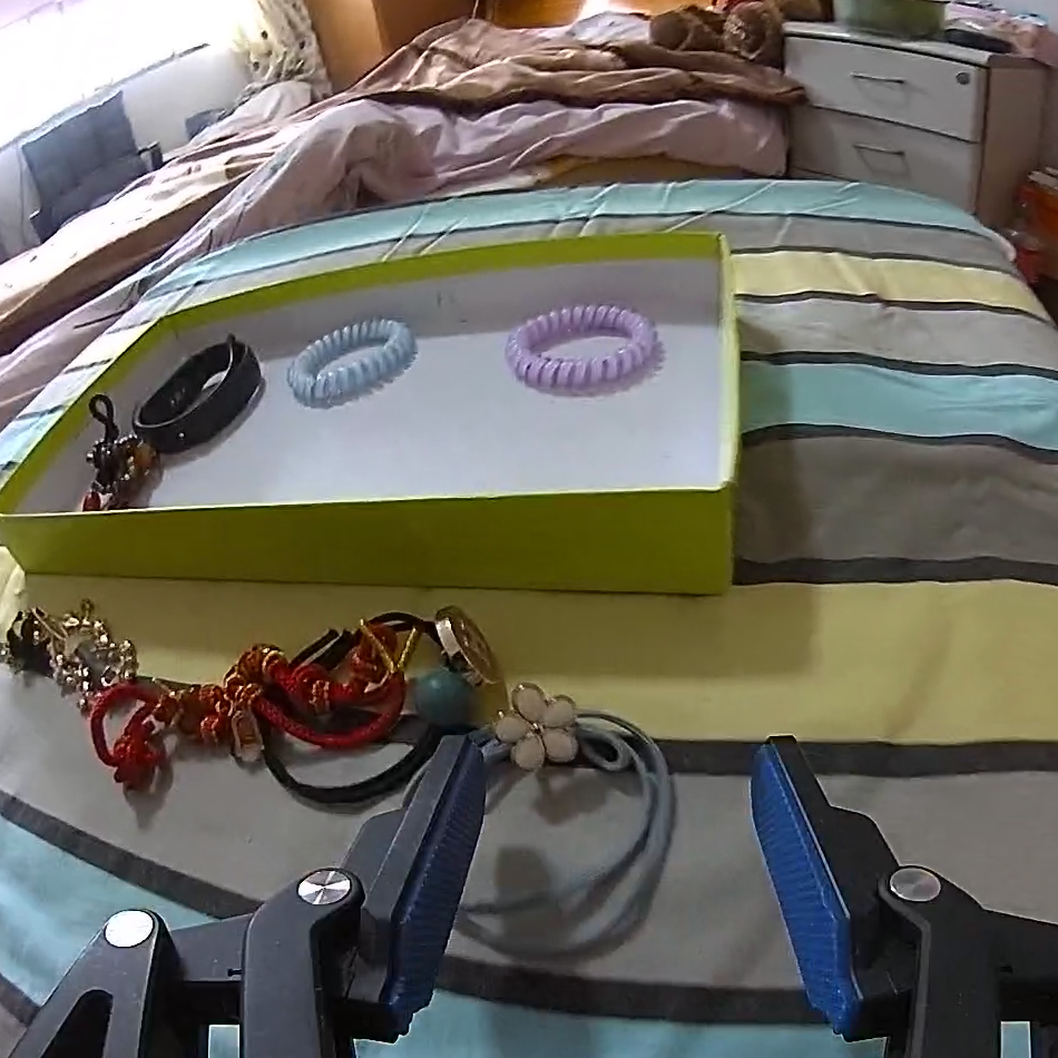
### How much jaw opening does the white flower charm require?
17 mm

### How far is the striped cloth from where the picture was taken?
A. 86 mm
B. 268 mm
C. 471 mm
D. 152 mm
D.

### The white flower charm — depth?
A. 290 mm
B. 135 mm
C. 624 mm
B.

